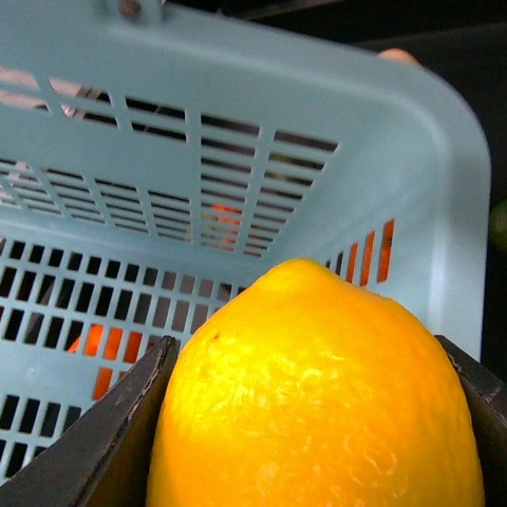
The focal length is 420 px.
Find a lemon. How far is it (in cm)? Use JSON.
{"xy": [313, 395], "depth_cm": 6.6}
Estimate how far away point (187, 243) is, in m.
0.30
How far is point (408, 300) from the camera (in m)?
0.14
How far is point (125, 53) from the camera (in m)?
0.14
